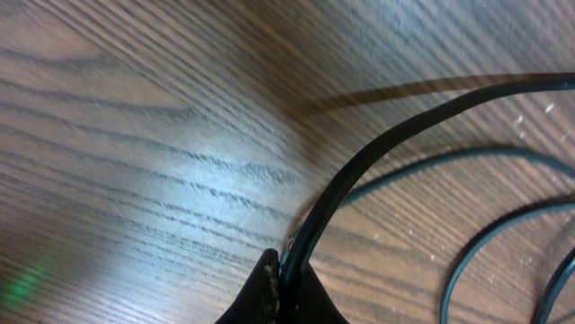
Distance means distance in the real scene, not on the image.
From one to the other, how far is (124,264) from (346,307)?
0.393ft

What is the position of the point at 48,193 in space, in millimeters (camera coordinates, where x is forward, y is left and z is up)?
(129, 107, -14)

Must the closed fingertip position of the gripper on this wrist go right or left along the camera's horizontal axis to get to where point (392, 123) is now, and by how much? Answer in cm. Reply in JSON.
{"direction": "right", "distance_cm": 4.1}

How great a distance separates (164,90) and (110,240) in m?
0.08

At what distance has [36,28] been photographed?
9.8 cm

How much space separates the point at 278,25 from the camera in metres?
0.10

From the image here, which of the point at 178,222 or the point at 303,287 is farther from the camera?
the point at 178,222

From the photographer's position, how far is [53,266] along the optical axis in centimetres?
14.9

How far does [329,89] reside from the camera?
0.351 feet

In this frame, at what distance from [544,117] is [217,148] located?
0.418 ft

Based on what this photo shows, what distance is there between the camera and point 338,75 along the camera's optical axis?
0.10 m

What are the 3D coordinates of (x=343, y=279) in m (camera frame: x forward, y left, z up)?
(0.151, -0.028, -0.060)

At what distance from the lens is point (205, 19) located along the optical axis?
0.318ft

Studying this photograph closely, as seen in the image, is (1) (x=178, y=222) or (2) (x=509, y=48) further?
(1) (x=178, y=222)

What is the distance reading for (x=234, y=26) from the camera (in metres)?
0.10

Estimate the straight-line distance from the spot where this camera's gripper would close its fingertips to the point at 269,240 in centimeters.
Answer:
4.5

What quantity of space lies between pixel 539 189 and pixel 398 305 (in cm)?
9.0

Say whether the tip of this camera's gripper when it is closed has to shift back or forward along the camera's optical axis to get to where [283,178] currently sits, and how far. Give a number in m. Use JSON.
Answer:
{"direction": "forward", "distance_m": 0.029}

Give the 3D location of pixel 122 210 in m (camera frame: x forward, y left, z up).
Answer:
(0.132, 0.076, -0.021)

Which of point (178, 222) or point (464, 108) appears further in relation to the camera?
point (178, 222)

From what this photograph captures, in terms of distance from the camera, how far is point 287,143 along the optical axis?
0.12 meters

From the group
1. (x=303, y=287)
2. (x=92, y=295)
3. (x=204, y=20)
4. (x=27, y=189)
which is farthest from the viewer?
(x=92, y=295)

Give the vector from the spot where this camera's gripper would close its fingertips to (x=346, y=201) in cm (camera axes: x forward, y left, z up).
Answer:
(3.3, -2.6, 1.7)

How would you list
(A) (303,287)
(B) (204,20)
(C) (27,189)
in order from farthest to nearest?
(C) (27,189) > (B) (204,20) > (A) (303,287)

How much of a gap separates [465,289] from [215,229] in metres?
0.14

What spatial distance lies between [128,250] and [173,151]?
6.3 centimetres

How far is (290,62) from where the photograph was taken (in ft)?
0.34
